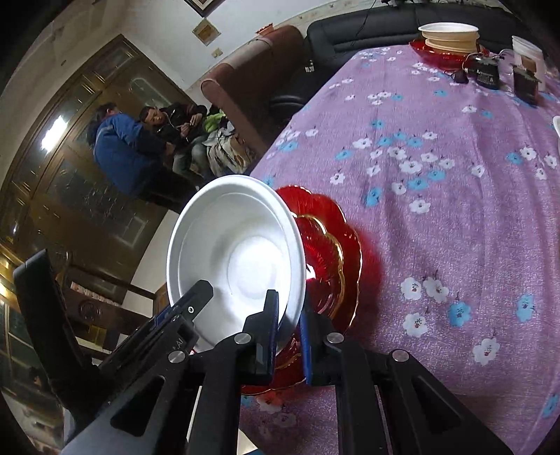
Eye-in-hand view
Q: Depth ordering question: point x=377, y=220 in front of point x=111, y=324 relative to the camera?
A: yes
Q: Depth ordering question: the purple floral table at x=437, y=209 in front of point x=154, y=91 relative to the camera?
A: yes
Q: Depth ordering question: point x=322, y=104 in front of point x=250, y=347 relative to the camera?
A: no
